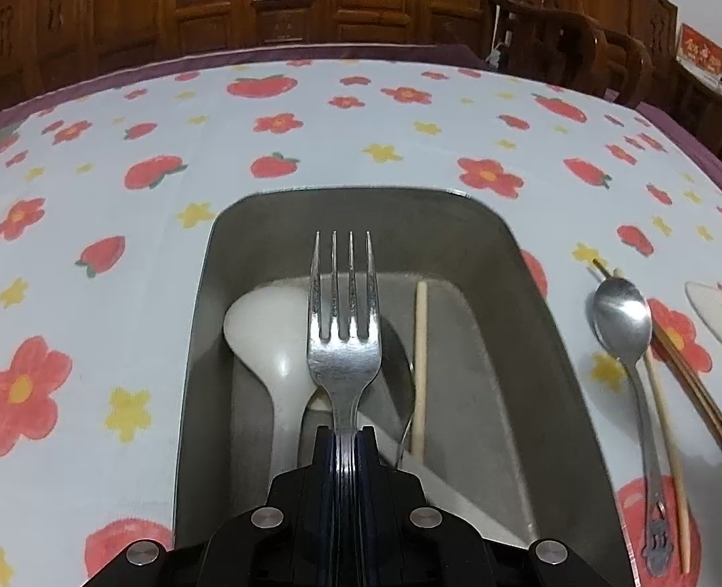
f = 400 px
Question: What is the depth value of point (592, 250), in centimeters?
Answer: 25.1 cm, roughly.

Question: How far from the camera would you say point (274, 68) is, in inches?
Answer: It's roughly 18.0 in from the lens.

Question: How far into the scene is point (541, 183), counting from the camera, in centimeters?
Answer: That's 30.2 cm.

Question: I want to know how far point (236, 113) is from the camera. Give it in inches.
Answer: Somewhere near 13.9 in.

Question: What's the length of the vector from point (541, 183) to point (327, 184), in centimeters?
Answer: It comes to 17.5 cm.

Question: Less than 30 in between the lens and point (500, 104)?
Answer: Yes.

